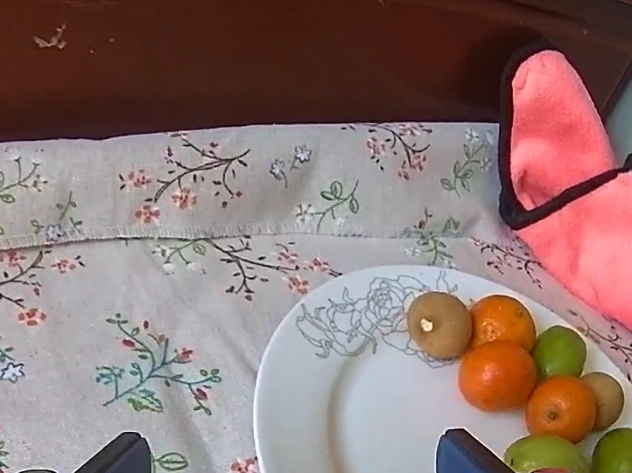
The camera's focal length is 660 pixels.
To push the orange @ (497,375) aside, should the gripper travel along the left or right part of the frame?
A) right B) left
A

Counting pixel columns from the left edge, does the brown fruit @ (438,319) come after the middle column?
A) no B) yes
B

